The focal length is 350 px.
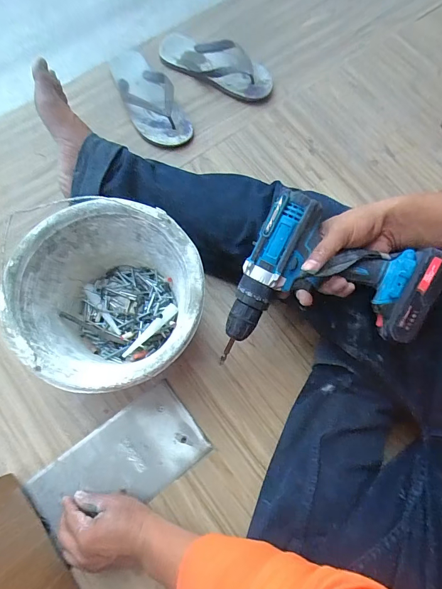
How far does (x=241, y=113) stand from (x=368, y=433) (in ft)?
2.018

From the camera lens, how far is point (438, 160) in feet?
2.292

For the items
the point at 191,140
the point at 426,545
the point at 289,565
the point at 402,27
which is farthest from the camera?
the point at 402,27

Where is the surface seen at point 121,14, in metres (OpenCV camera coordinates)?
(-0.217, -0.609, 0.770)

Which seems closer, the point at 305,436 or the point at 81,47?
the point at 305,436

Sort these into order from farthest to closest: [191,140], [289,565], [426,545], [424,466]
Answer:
[191,140]
[424,466]
[426,545]
[289,565]

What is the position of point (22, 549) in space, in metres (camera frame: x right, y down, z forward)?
(-0.239, 0.306, 0.425)

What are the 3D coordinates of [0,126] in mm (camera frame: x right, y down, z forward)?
(-421, -320, 675)

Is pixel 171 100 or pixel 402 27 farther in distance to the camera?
pixel 402 27

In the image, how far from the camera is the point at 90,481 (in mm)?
513

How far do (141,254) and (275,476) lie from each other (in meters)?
0.381

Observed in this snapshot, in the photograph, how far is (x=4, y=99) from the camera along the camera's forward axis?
2.294 ft

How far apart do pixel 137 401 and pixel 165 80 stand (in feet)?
1.984

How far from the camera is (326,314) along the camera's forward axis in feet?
1.549

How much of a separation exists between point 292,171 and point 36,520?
0.694 m

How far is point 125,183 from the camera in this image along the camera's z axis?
55.7 cm

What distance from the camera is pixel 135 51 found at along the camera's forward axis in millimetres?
726

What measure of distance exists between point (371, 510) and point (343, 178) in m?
0.548

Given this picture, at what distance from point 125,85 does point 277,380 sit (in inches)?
25.06

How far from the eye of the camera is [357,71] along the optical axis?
2.456 feet

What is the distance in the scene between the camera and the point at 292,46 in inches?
29.74

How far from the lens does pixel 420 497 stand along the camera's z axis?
1.316 ft

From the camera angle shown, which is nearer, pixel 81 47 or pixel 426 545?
pixel 426 545
